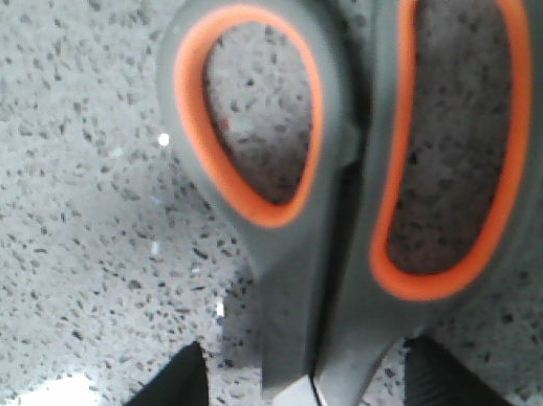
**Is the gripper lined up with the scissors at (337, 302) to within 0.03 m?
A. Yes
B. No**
A. Yes

